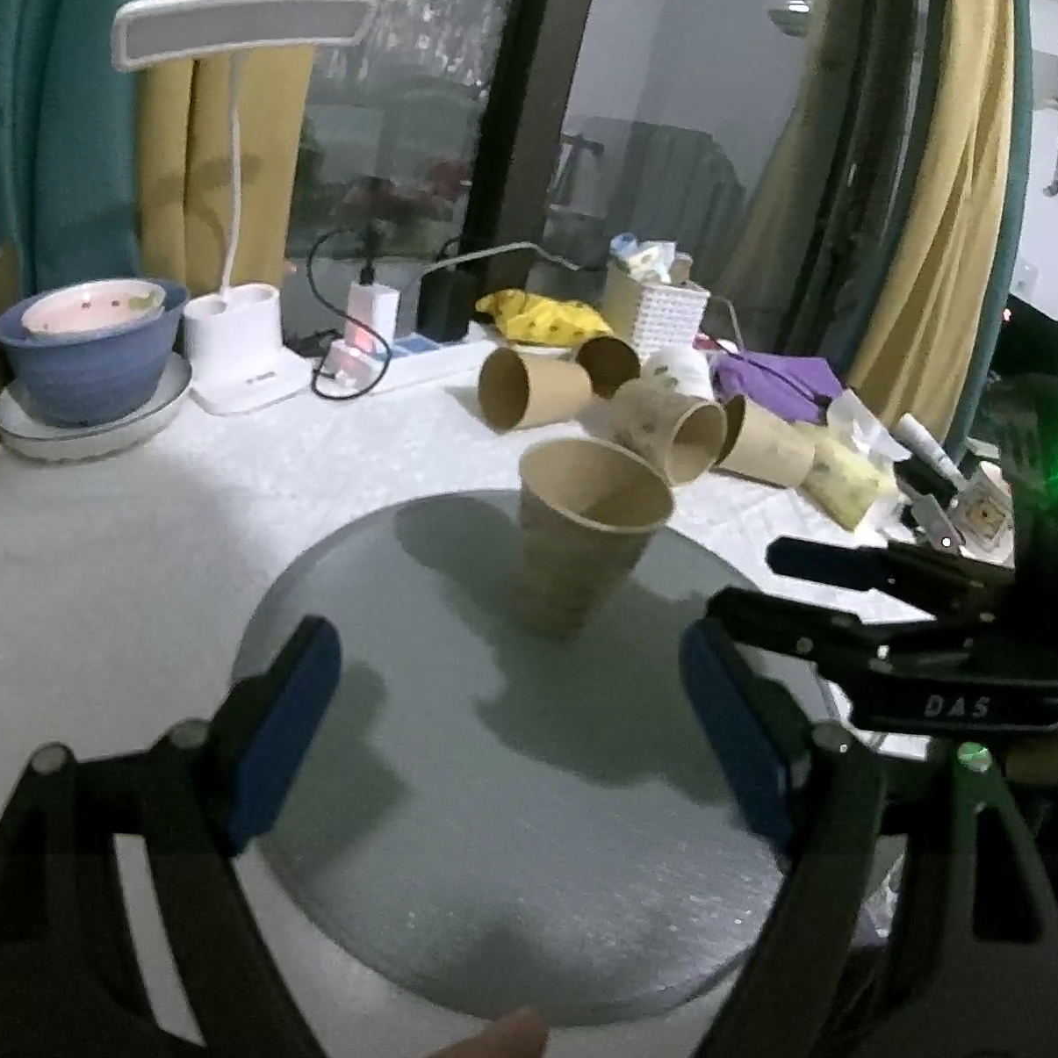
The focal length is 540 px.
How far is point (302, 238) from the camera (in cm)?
52.4
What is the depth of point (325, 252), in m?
0.550
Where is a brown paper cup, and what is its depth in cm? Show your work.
Pixel: (560, 393)
Endpoints: (478, 388), (591, 388)
Size in the image = 591 - 478 = 113 px
Actual size ≈ 9.7 cm
Depth = focal length × actual size / size in the image = 540 × 9.7 / 113 = 46.4 cm
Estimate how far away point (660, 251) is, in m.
0.567
